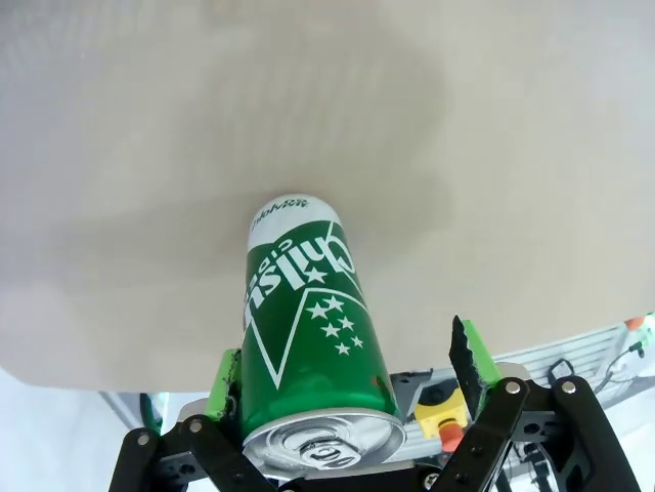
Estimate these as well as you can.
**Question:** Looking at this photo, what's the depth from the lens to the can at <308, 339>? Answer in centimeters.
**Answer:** 11.5 centimeters

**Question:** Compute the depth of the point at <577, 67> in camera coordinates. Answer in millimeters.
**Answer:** 168 millimeters

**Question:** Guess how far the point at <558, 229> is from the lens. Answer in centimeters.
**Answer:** 23.5 centimeters

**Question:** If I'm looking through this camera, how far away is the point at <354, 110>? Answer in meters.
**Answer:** 0.178 meters

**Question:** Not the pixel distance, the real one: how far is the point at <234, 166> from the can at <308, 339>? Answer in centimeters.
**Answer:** 11.5 centimeters

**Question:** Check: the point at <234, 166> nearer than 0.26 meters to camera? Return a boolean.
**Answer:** true

